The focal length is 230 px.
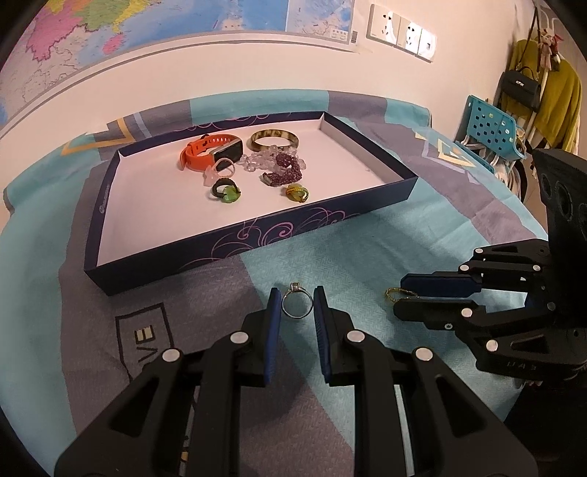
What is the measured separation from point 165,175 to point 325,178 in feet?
0.572

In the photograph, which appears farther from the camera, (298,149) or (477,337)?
(298,149)

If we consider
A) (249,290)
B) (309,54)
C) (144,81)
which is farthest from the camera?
(309,54)

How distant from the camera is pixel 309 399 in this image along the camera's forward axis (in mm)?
99

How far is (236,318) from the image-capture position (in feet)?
0.416

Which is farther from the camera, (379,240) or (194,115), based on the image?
(194,115)

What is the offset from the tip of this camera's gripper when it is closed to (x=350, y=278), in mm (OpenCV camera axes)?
(39, -5, 24)

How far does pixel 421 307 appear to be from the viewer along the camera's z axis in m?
0.119

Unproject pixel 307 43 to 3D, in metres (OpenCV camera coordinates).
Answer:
(0.021, -0.341, 0.288)

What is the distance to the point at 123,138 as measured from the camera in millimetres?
251

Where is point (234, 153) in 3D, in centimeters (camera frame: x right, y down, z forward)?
(-6.4, -8.8, 22.2)

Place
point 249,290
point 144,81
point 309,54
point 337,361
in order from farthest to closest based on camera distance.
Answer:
point 309,54, point 144,81, point 249,290, point 337,361

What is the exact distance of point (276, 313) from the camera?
99mm

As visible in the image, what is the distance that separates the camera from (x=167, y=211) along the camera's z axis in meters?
0.176

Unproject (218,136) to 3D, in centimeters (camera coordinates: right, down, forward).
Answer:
(-9.4, -12.2, 24.5)

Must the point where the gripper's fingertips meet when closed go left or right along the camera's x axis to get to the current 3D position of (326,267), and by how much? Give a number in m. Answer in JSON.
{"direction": "right", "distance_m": 0.022}

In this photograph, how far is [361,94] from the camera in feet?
1.331

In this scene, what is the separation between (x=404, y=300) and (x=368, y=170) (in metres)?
0.175

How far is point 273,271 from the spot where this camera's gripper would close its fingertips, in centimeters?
2.8

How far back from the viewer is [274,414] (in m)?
0.092

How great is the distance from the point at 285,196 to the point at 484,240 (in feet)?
0.777

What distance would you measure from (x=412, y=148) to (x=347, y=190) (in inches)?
7.99

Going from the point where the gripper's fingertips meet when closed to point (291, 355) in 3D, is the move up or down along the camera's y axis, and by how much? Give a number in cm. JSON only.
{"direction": "down", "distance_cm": 3.3}

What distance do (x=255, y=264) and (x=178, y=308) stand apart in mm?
61

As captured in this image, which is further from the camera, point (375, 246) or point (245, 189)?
point (245, 189)

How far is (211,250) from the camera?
0.459 feet

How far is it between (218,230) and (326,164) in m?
0.166
